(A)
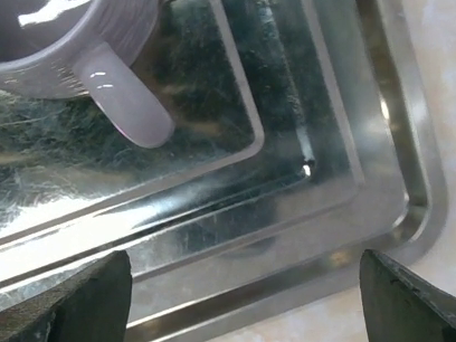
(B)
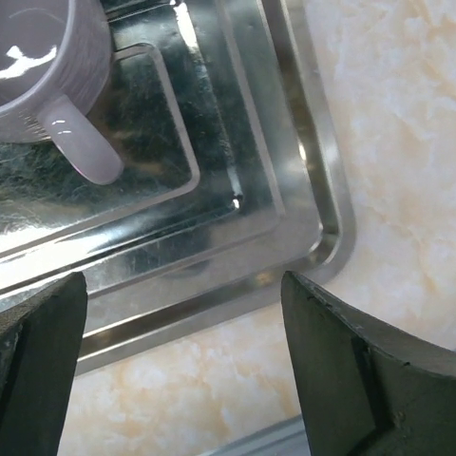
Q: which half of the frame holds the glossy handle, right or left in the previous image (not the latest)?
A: left
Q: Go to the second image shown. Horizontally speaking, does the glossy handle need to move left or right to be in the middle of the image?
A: right
